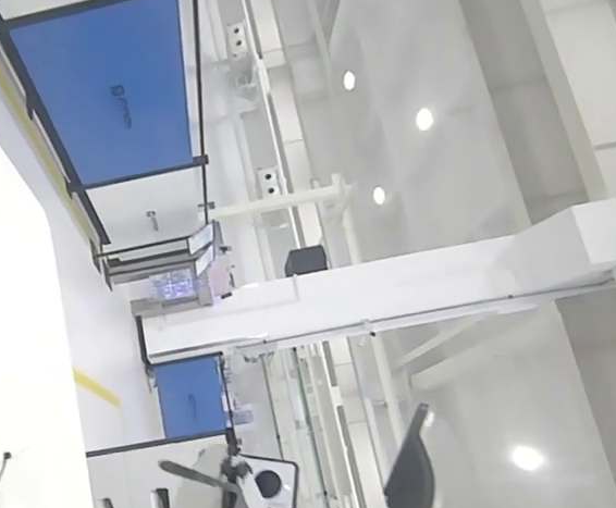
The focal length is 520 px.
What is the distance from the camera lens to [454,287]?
128.05 inches

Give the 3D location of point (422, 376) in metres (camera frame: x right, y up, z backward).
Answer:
(0.972, -1.063, -4.581)

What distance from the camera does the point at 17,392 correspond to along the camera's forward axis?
0.42m

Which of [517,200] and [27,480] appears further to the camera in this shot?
[517,200]

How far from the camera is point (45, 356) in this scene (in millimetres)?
530

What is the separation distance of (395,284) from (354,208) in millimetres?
2002

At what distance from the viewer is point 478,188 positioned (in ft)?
12.69

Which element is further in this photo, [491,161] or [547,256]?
[491,161]

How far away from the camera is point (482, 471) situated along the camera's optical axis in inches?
152.31

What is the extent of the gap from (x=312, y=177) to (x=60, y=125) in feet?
10.02

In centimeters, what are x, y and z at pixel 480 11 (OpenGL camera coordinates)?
(101.5, 148.1, -401.0)

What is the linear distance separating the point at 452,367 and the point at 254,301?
175.9 cm

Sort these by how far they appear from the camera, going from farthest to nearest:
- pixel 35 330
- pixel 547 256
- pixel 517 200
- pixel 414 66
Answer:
pixel 414 66
pixel 517 200
pixel 547 256
pixel 35 330

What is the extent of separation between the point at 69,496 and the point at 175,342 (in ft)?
9.85

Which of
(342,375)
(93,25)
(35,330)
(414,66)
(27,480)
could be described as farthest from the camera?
(342,375)

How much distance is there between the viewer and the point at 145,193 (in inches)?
136.21

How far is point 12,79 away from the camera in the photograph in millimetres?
2418

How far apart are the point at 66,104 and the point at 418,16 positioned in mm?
2827

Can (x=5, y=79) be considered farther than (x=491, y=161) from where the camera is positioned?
No

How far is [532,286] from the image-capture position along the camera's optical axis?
307.9cm

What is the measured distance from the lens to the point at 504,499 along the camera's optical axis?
12.081 feet

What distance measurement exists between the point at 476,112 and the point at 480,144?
0.21 m

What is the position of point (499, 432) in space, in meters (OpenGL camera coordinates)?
(1.315, -1.253, -3.767)
